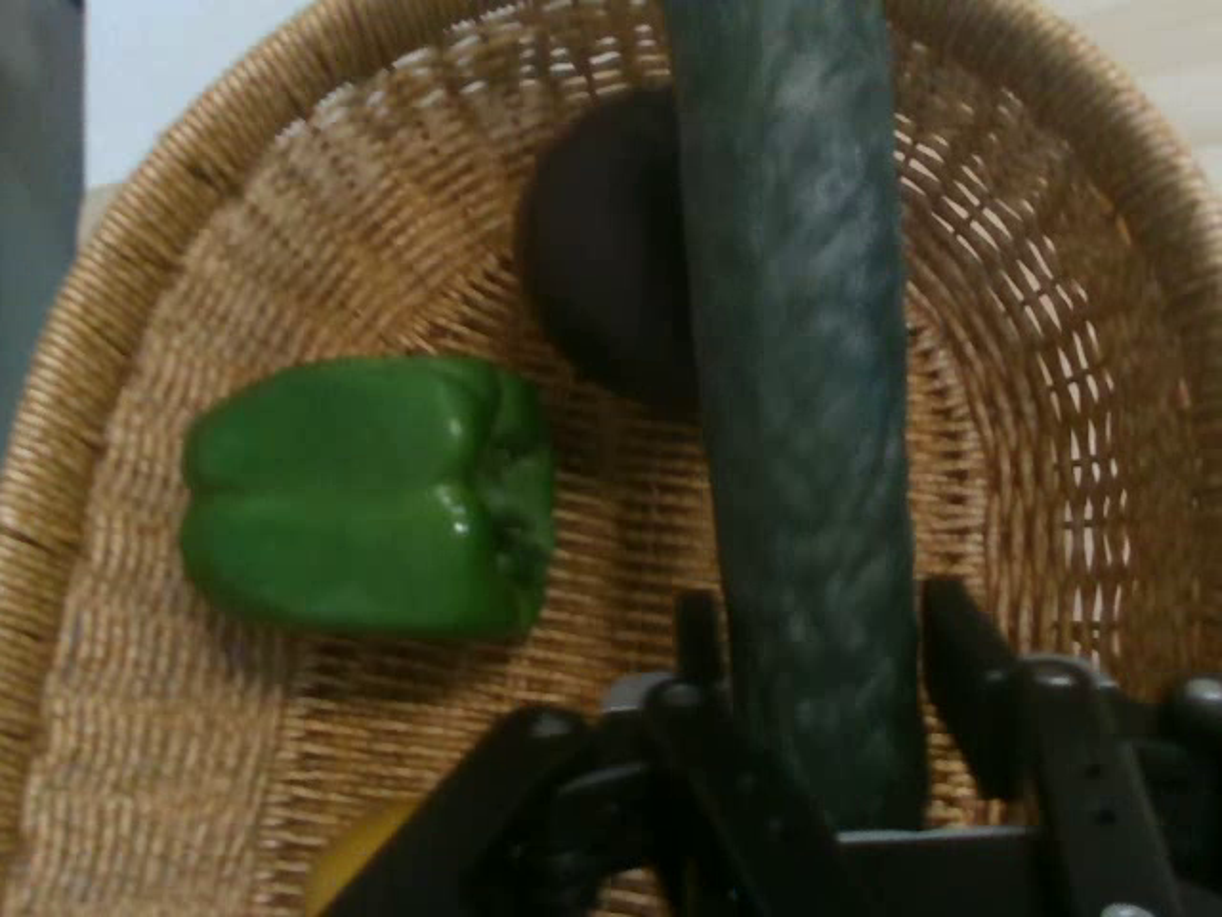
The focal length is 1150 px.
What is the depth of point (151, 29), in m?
0.376
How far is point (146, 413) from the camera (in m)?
0.289
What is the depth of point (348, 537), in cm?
25.4
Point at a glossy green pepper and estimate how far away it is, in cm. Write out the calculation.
Location: (375, 497)
Opposite edges: (364, 634), (372, 359)
Apparent span = sqrt((372 - 364)^2 + (634 - 359)^2) = 275 px
Actual span ≈ 6.1 cm
Distance = focal length * actual span / apparent span = 1150 * 6.1 / 275 = 25.5 cm
